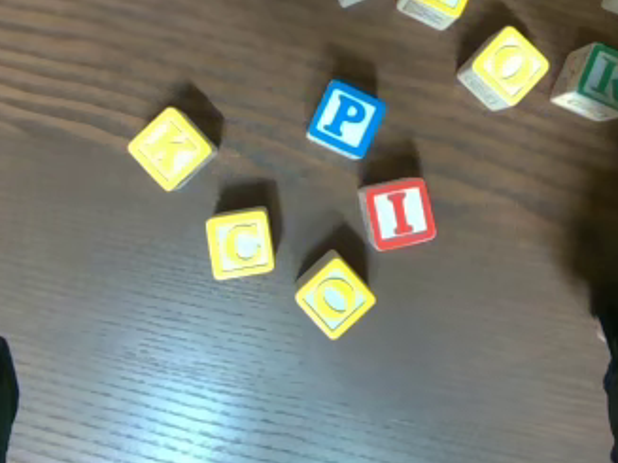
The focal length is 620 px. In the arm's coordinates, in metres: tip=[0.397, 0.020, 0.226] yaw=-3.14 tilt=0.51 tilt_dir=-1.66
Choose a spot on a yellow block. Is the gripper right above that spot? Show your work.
Yellow block: pixel (237, 231)
Spot straight below the gripper: (281, 241)
Error right in the image ~ -0.021 m
Error up in the image ~ 0.007 m
Image right, in the arm's axes = (cos(yaw), sin(yaw)) = (cos(-3.14), sin(-3.14)) = (-1.000, -0.002)
Image up, in the arm's axes = (-sin(yaw), cos(yaw)) = (0.002, -1.000)
Move = error right * image right + error up * image up = -0.021 * (-1.000, -0.002) + 0.007 * (0.002, -1.000) = (0.021, -0.007) m
New position = tip + move = (0.397, 0.020) + (0.021, -0.007) = (0.418, 0.013) m
Length of the move = sqrt(0.021**2 + (-0.007)**2) = 0.022 m
Lined up (within 0.02 m)? 0.022 >= 0.02, so no
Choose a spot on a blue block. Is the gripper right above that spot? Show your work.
Blue block: pixel (350, 114)
Spot straight below the gripper: (281, 241)
Error right in the image ~ 0.033 m
Error up in the image ~ 0.064 m
Image right, in the arm's axes = (cos(yaw), sin(yaw)) = (cos(-3.14), sin(-3.14)) = (-1.000, -0.002)
Image up, in the arm's axes = (-sin(yaw), cos(yaw)) = (0.002, -1.000)
Move = error right * image right + error up * image up = 0.033 * (-1.000, -0.002) + 0.064 * (0.002, -1.000) = (-0.033, -0.064) m
New position = tip + move = (0.397, 0.020) + (-0.033, -0.064) = (0.364, -0.044) m
Length of the move = sqrt((-0.033)**2 + (-0.064)**2) = 0.072 m
Lined up (within 0.02 m)? 0.072 >= 0.02, so no
